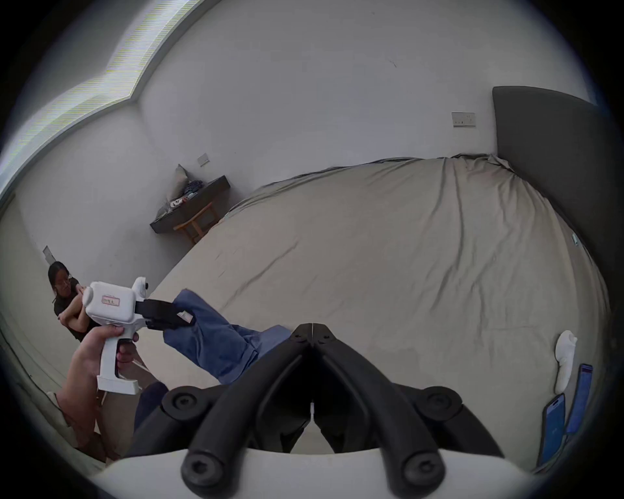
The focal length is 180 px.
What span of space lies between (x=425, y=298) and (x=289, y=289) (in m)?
0.347

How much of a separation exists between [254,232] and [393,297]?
0.700m

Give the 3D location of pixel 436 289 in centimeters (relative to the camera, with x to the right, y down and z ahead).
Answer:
(28.0, 8.9, 34.6)

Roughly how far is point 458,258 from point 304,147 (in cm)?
119.9

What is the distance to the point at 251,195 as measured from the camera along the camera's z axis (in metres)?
1.413

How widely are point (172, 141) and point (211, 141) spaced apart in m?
0.643

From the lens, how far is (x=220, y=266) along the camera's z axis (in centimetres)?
73.3

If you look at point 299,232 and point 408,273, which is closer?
point 408,273

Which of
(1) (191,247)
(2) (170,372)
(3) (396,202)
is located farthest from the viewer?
(1) (191,247)

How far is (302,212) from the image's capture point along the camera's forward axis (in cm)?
85.5

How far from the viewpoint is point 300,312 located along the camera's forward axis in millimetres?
433

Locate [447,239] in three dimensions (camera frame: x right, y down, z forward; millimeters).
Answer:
(385, -28, 436)

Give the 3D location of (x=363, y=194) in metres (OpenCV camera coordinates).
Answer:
(0.238, -0.252, 0.800)

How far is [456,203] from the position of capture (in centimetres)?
53.0

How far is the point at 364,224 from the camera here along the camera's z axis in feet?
2.039

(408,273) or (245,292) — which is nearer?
(408,273)

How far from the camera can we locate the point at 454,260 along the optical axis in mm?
380

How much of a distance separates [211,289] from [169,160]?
2051 mm

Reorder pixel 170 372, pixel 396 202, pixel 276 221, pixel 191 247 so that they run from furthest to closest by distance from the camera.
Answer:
1. pixel 191 247
2. pixel 276 221
3. pixel 396 202
4. pixel 170 372

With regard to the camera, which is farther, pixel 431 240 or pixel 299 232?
pixel 299 232

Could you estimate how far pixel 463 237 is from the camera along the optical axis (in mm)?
415

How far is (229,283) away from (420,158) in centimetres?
129.9

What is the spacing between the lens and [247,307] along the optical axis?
1.634ft
